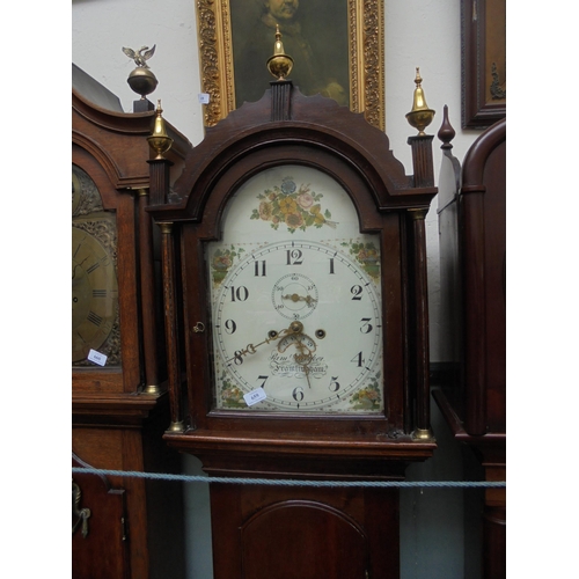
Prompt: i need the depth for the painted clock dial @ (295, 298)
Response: About 874 mm.

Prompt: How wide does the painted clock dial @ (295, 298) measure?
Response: About 292 mm.

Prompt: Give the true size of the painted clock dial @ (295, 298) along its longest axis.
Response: About 430 mm.

